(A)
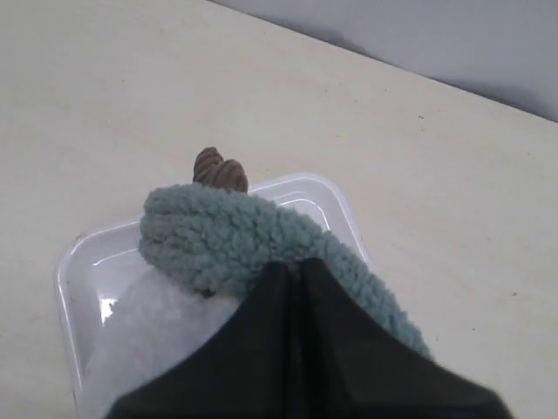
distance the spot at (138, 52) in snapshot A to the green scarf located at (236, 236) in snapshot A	26.4 centimetres
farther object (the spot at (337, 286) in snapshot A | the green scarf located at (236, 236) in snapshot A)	the green scarf located at (236, 236) in snapshot A
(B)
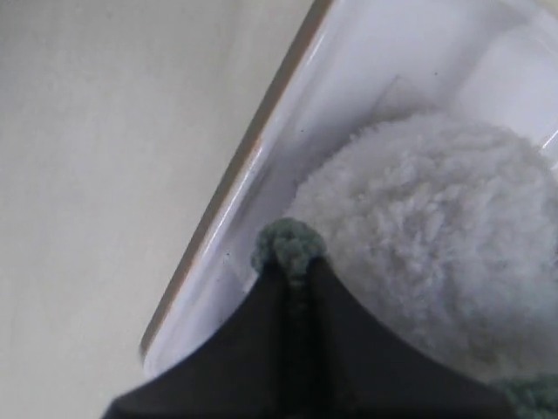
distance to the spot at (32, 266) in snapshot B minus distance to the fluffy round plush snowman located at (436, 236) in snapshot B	4.2 centimetres
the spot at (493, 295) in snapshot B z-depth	13.5 centimetres
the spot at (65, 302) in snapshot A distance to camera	26.5 centimetres
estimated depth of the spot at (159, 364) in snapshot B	25.0 centimetres
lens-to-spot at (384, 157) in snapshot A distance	34.0 centimetres
